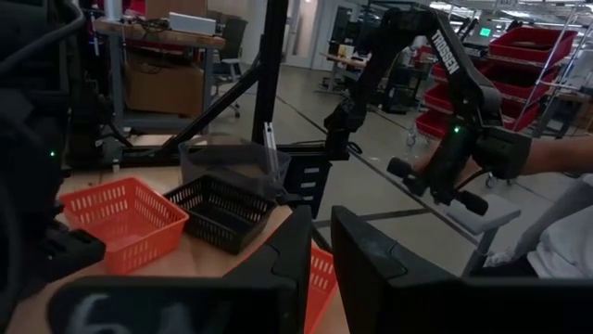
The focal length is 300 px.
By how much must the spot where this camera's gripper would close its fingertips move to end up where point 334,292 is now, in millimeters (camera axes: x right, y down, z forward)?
(34, 134, 264)

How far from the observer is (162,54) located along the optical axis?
2.34 m

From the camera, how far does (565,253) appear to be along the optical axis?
0.64 meters

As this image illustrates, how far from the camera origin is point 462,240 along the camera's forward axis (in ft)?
7.44

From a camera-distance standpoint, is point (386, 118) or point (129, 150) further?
point (386, 118)

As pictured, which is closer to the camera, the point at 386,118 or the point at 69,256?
the point at 69,256

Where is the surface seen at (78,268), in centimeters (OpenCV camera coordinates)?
(-20.2, 9.0, 27.2)

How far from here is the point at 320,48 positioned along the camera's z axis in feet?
18.14

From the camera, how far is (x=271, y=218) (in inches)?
22.32

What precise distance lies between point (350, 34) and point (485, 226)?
5134 mm

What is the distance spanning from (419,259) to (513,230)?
2921 mm

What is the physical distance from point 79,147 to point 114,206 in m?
0.19

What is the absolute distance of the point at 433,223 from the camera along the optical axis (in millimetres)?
2424

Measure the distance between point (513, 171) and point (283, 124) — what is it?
11.044ft

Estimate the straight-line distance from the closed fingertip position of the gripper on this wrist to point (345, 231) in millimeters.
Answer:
24

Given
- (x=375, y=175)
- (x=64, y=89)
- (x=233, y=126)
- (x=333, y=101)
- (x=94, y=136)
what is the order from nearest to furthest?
(x=64, y=89), (x=94, y=136), (x=375, y=175), (x=233, y=126), (x=333, y=101)

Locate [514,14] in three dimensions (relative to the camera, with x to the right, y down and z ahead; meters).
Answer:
(2.789, -2.009, 3.829)

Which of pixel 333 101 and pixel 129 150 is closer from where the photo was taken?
pixel 129 150

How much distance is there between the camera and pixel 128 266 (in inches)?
15.08

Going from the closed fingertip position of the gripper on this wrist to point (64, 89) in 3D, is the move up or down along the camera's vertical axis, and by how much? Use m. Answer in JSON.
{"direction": "up", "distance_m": 0.087}

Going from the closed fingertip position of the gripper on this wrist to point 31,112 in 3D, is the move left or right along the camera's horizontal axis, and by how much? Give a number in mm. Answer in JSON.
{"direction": "left", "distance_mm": 205}

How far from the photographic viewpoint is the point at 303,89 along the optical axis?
17.139 ft

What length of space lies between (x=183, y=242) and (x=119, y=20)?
6.851 feet

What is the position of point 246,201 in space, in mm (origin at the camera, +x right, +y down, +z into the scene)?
(-93, 57, 543)

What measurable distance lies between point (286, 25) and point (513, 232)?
2.56 m

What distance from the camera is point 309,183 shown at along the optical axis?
2.829 ft

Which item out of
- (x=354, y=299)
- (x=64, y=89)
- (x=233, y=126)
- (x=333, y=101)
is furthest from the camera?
(x=333, y=101)
